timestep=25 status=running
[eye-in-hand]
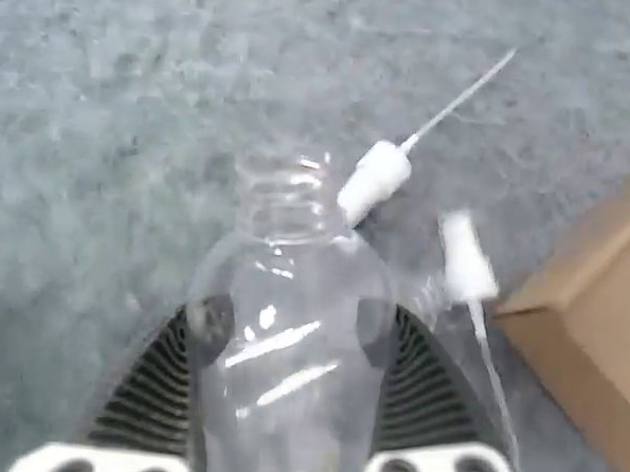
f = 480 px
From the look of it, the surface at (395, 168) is 22 centimeters from the camera.
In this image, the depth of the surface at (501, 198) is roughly 25 centimeters.
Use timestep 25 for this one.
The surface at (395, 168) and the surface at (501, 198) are 7 centimeters apart.
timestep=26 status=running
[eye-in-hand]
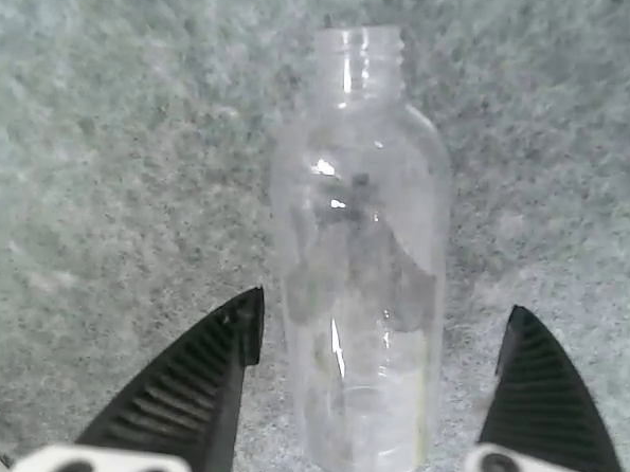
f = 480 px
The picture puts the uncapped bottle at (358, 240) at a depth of 13 centimeters.
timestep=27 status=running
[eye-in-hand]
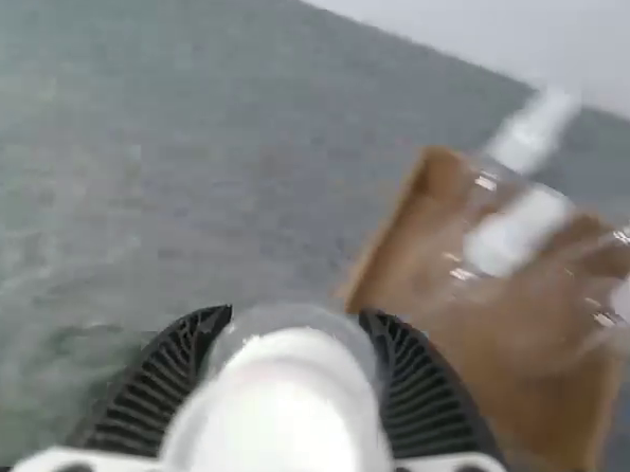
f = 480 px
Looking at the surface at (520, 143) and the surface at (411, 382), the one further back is the surface at (520, 143).
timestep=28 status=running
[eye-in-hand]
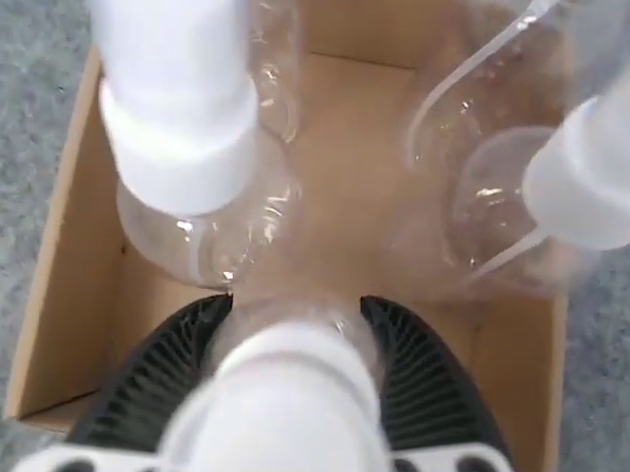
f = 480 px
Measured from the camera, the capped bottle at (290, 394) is 6 centimeters away.
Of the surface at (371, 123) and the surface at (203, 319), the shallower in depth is the surface at (203, 319).
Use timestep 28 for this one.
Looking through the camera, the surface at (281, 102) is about 20 centimeters away.
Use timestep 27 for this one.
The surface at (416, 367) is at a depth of 10 centimeters.
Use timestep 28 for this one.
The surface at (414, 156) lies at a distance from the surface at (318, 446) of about 16 centimeters.
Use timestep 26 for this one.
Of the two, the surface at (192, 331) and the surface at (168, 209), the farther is the surface at (168, 209).
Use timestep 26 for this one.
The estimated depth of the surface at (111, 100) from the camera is 13 centimeters.
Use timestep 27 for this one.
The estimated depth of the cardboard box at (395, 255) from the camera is 36 centimeters.
